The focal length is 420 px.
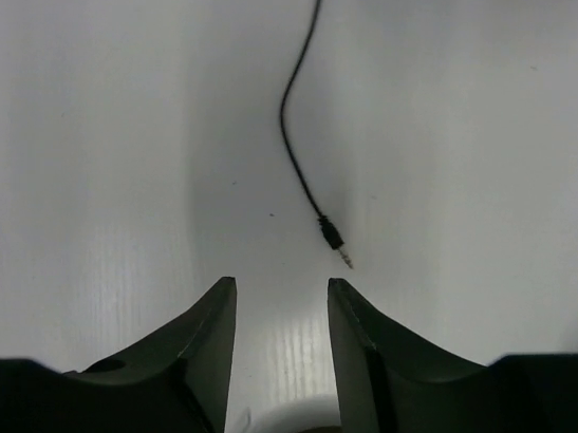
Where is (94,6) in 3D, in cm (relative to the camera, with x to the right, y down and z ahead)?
(-10.9, -11.8, 23.5)

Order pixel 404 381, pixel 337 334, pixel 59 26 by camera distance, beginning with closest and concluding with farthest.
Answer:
pixel 404 381, pixel 337 334, pixel 59 26

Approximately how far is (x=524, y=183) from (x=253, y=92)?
166mm

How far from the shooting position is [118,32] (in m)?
0.236

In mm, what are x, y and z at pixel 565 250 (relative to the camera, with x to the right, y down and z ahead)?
(165, 20, 244)

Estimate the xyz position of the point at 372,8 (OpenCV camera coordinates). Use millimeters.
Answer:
(47, -117, 237)

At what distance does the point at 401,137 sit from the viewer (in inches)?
9.46

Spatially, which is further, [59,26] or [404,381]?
[59,26]

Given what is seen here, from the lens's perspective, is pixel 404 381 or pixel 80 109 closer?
pixel 404 381

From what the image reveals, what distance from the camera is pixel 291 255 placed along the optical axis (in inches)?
9.54

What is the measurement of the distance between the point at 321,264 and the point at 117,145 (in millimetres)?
136

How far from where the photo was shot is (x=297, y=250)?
0.795 feet

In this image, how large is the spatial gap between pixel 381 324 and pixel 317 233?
0.143 m

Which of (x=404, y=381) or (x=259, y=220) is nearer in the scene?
(x=404, y=381)

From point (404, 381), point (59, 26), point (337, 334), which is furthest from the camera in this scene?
point (59, 26)

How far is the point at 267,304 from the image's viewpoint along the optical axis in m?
0.244

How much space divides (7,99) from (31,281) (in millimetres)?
105

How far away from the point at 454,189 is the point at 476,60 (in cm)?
7.4

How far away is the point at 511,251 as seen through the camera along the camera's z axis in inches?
9.61

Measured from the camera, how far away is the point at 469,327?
0.806 ft

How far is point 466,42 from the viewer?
239mm

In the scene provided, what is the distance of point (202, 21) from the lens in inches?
9.30

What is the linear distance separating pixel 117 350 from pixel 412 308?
0.581ft
